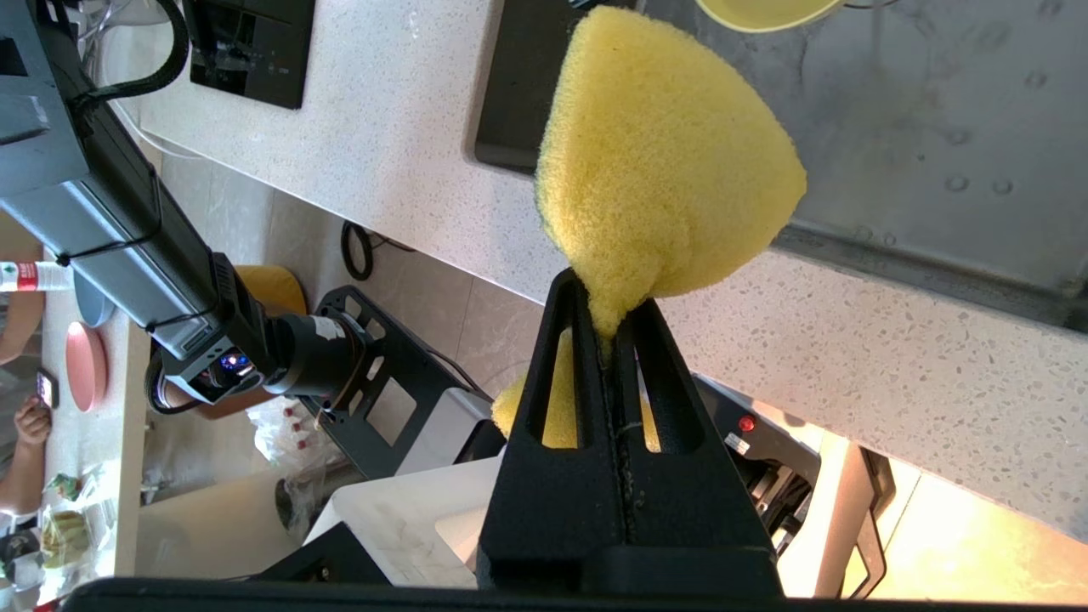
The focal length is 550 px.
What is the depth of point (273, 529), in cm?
184.5
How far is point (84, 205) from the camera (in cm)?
35.0
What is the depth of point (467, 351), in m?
1.708
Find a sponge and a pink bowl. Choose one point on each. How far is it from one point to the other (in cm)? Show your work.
Sponge: at (670, 172), depth ~ 10.4 cm
Pink bowl: at (85, 354), depth ~ 114.5 cm
Offset in the image plane ~ 100.1 cm
Depth offset = 114.5 - 10.4 = 104.1 cm
Straight-line distance = sqrt(offset in the image plane**2 + depth offset**2) = sqrt(100.1**2 + 104.1**2) = 144.4 cm
